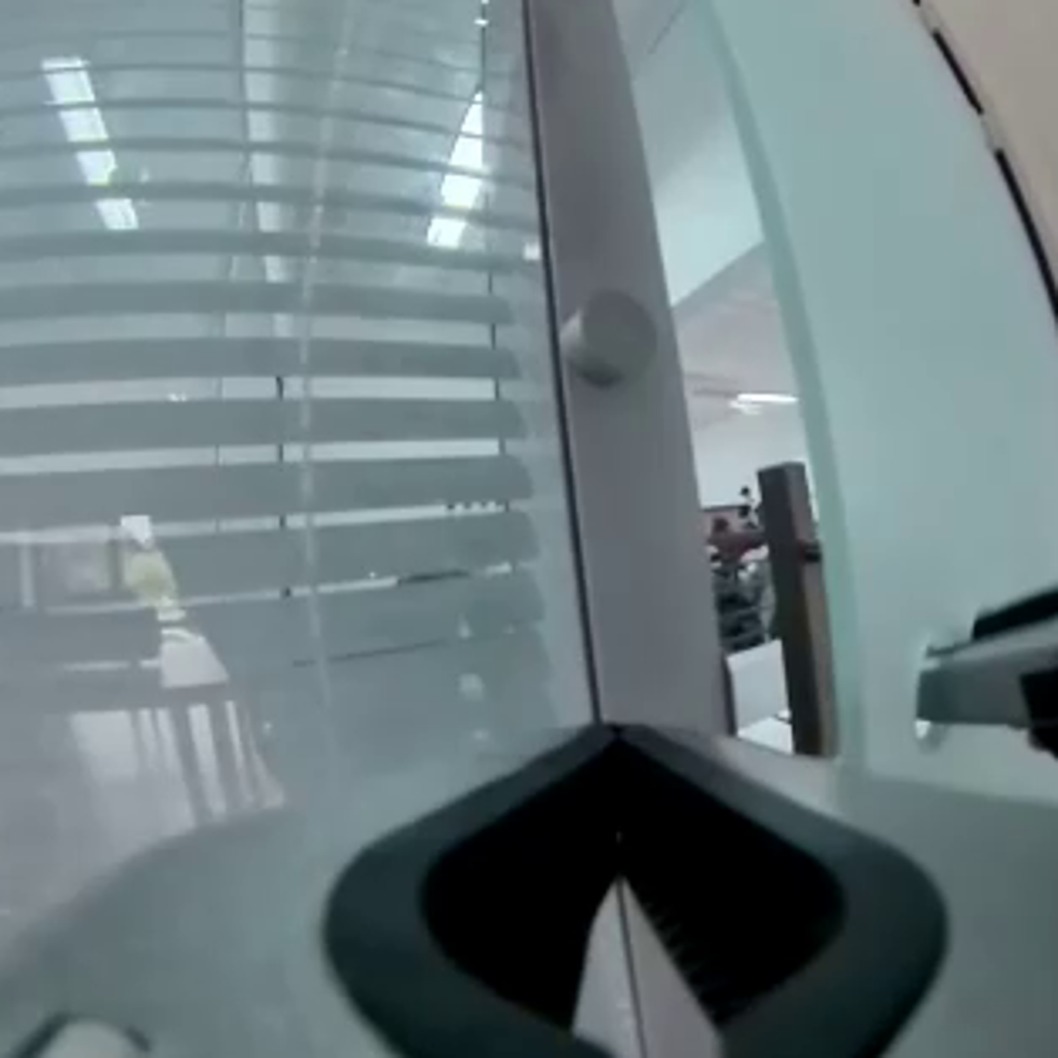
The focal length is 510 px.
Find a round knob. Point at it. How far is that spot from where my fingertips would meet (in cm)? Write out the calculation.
Where the fingertips would meet: pixel (626, 710), depth ≈ 11.0 cm
Round knob: pixel (604, 338), depth ≈ 15.2 cm
Ahead = object depth − fingertip depth = 15.2 − 11.0 = 4.2 cm
Right of the fingertips ≈ -0.4 cm
Down from the fingertips ≈ -9.6 cm
Total distance = √(ahead² + right² + down²) = √(4.2² + (-0.4)² + (-9.6)²) = 10.5 cm
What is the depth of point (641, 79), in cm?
212.6
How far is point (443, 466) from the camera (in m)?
0.142
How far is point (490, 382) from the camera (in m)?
0.147
